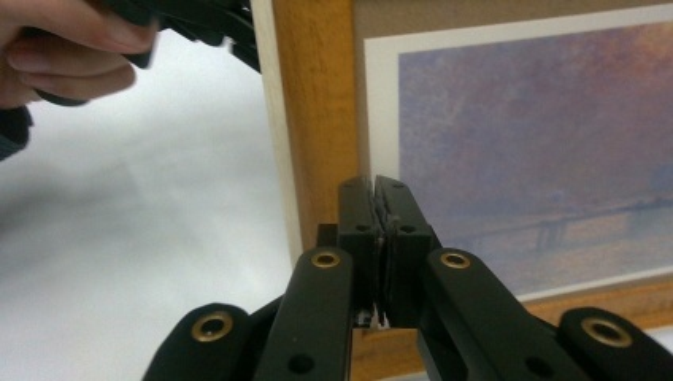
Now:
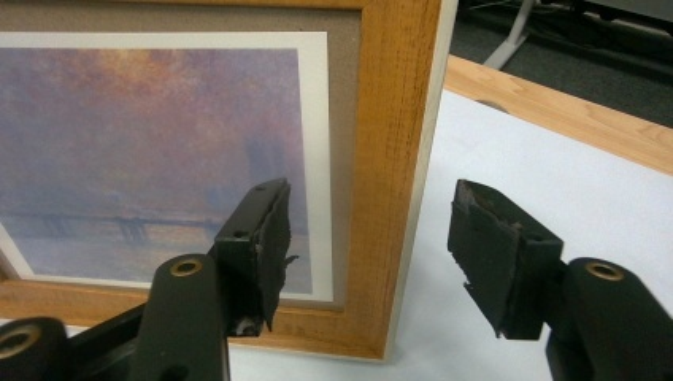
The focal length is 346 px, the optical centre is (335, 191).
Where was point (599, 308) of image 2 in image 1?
on the gripper
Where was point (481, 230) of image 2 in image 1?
on the gripper
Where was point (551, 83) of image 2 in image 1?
out of view
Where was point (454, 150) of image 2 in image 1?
out of view
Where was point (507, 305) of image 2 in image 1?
on the gripper
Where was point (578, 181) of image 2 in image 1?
out of view
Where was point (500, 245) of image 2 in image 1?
on the gripper
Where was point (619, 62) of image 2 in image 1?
out of view
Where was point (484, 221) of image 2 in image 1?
on the gripper
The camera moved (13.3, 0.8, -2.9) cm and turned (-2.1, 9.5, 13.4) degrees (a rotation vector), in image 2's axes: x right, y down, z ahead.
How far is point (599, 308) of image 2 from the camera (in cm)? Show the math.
Same point in image 1: it moves with the camera, so can't triangulate
Depth by eye ≈ 5.6 cm
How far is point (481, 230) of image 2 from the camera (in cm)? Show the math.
Same point in image 1: it moves with the camera, so can't triangulate
Depth by eye ≈ 8.3 cm
